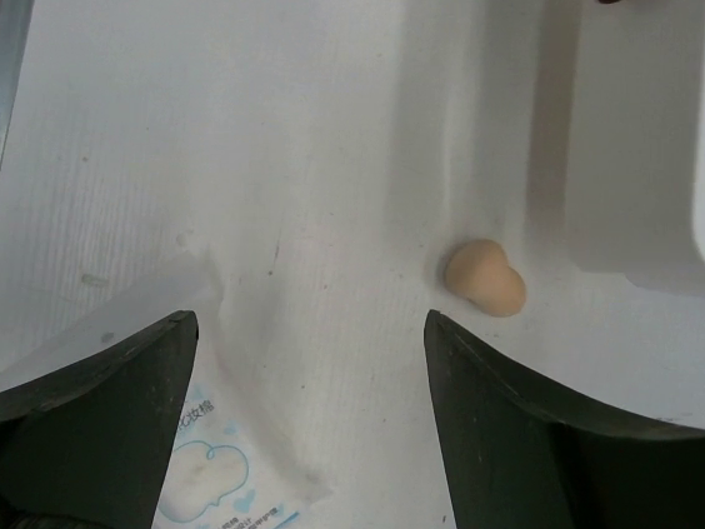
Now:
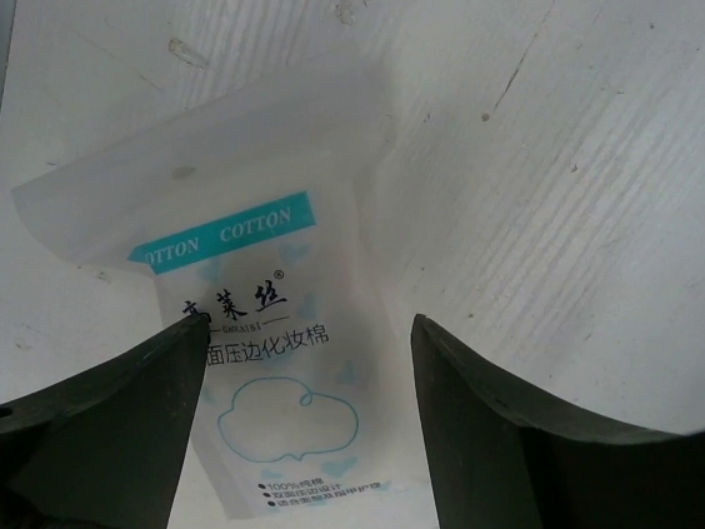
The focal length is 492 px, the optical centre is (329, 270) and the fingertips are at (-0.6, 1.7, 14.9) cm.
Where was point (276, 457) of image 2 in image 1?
[202, 509]
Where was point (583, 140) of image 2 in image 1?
[323, 272]
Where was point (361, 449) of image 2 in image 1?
[255, 481]
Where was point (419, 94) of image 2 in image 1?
[232, 270]
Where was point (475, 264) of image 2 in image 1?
[294, 353]
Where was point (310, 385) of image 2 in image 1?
[210, 442]
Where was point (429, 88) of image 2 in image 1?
[236, 265]
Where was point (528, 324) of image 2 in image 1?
[337, 381]
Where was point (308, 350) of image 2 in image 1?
[203, 418]
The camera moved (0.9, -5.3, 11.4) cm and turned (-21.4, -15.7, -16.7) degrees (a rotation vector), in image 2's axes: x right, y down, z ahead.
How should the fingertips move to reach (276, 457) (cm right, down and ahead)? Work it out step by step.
Match in image 1: (202, 509)
Lens distortion: small
Corrected for the turn = (202, 509) rotated by (21.4, 15.7, 16.7) degrees = (314, 284)
Disparity in y = 284 − 457 = -173 px
Pixels from centre = 284 − 270 = 14 px
Depth = (focal length × move down − pixels from centre × move ahead) / disparity = (492 × (-5.3) − 14 × 11.4) / (-173) = (-2607.6 − 159.6) / (-173) = -2767.2 / (-173) = 16.0 cm
Right of the camera = (x − centre x) × depth / focal length = (276 − 329) × 16.0 / 492 = -1.7 cm
Down from the camera = (y − centre y) × depth / focal length = (457 − 270) × 16.0 / 492 = 6.1 cm
From the fingertips = (right, down, depth) − fingertips = (-1.7, 6.1, 16.0) − (-0.6, 1.7, 14.9) = (-1.1, 4.4, 1.1) cm
Would closing now pinch that exact spot? no
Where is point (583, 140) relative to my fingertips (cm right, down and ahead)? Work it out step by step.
Match in image 1: (323, 272)
Lens distortion: small
Corrected for the turn = (323, 272) rotated by (21.4, 15.7, 16.7) degrees = (494, 97)
Disparity in x = 494 − 583 = -89 px
Pixels from centre = 494 − 329 = 165 px
Depth = (focal length × move right − pixels from centre × move ahead) / disparity = (492 × 0.9 − 165 × 11.4) / (-89) = (442.8 − 1881) / (-89) = -1438.2 / (-89) = 16.2 cm
Right of the camera = (x − centre x) × depth / focal length = (583 − 329) × 16.2 / 492 = 8.4 cm
Down from the camera = (y − centre y) × depth / focal length = (140 − 270) × 16.2 / 492 = -4.3 cm
From the fingertips = (right, down, depth) − fingertips = (8.4, -4.3, 16.2) − (-0.6, 1.7, 14.9) = (9.0, -6.0, 1.3) cm
Would closing now pinch that exact spot? no
